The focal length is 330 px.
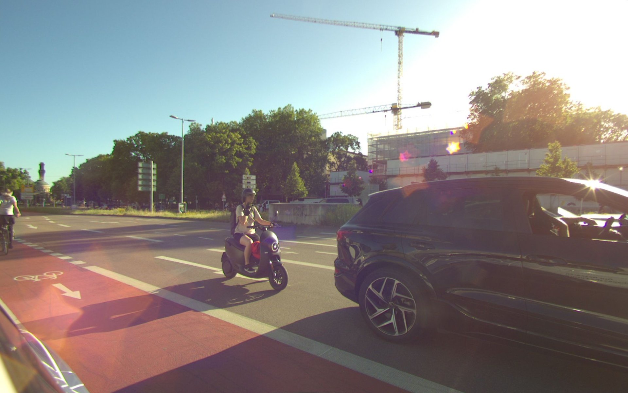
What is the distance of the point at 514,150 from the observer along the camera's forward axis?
43.0 m

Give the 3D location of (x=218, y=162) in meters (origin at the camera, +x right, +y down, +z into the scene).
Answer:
(-16.59, -5.73, 59.52)

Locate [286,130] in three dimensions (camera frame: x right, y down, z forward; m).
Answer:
(-5.50, -15.18, 78.85)

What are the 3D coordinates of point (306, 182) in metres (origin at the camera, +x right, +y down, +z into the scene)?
(-0.51, -3.02, 79.65)

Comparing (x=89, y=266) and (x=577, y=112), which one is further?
(x=577, y=112)

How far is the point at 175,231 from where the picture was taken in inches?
642

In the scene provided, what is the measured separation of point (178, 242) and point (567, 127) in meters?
53.5

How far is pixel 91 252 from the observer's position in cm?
982

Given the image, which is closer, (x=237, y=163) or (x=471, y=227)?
(x=471, y=227)

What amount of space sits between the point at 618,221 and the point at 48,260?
1126 centimetres

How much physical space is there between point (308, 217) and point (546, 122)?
171ft

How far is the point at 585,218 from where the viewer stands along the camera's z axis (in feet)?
12.2

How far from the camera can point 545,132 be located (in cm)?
4818

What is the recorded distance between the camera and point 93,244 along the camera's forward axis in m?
11.6

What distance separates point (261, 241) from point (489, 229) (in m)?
3.87

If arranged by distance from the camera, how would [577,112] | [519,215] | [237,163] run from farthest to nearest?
[237,163]
[577,112]
[519,215]

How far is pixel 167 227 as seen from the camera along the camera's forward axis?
19.0 metres

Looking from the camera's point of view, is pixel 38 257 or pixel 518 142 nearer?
pixel 38 257

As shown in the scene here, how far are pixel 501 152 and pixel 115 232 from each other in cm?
4561

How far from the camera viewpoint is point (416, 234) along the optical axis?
319cm

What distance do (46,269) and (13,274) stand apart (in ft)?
2.06

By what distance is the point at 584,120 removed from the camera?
47451 millimetres

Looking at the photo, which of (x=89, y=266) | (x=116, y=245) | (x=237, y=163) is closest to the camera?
(x=89, y=266)
